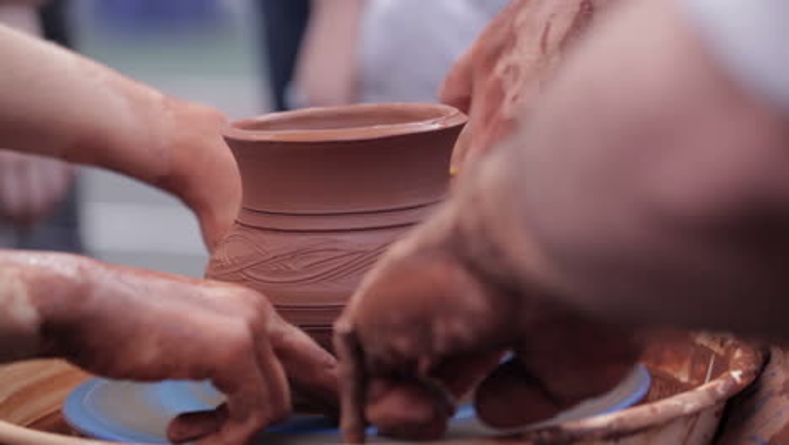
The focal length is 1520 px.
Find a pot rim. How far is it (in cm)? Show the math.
Position in the image: (346, 132)
Endpoints: (223, 132), (466, 117)
Size in the image = sqrt((466 - 223)^2 + (132 - 117)^2) = 243 px
Physical size ≈ 13.7 cm
Distance from the camera = focal length * physical size / size in the image = 1520 * 13.7 / 243 = 85.7 cm
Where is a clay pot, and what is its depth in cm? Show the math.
Position in the image: (331, 199)
Endpoints: (223, 280), (442, 105)
Size in the image = sqrt((442 - 223)^2 + (280 - 105)^2) = 280 px
Physical size ≈ 15.7 cm
Distance from the camera = focal length * physical size / size in the image = 1520 * 15.7 / 280 = 85.2 cm
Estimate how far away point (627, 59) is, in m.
0.56
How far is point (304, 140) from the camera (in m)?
0.83
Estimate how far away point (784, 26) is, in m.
0.53
